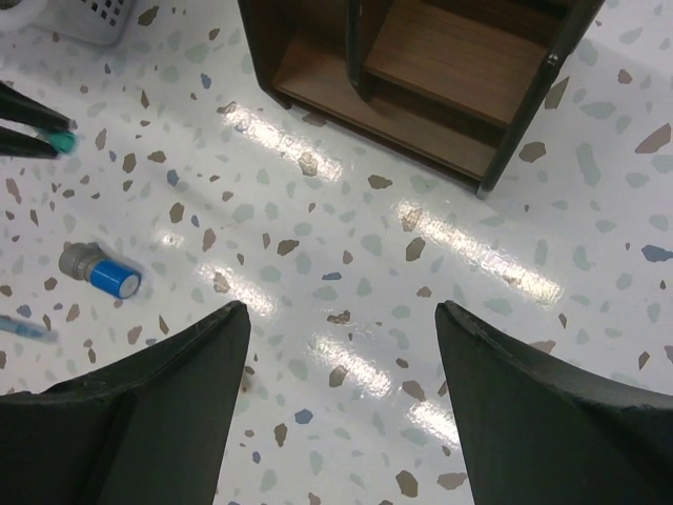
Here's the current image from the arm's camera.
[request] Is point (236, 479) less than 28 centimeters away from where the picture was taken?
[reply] nope
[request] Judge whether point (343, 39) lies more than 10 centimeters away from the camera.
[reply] yep
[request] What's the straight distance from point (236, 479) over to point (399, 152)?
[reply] roughly 30.7 centimeters
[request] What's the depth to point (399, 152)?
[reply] roughly 32.4 centimeters
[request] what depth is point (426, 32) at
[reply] roughly 23.8 centimeters
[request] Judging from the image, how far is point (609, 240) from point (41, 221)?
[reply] roughly 50.6 centimeters
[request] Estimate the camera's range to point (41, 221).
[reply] roughly 40.9 centimeters
